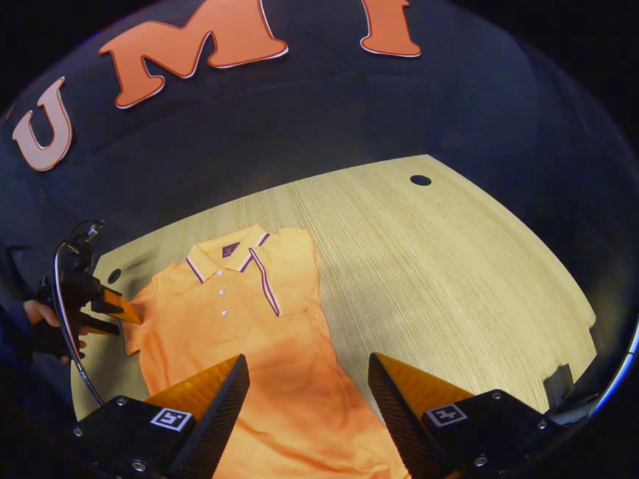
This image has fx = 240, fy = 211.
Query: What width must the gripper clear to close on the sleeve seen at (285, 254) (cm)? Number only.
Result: 9.0
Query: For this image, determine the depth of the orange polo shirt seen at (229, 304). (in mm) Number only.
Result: 353
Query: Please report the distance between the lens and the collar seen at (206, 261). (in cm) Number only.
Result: 42.9
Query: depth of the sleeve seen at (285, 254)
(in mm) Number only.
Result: 403
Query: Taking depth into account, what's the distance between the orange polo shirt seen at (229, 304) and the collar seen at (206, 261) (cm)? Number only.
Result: 12.8
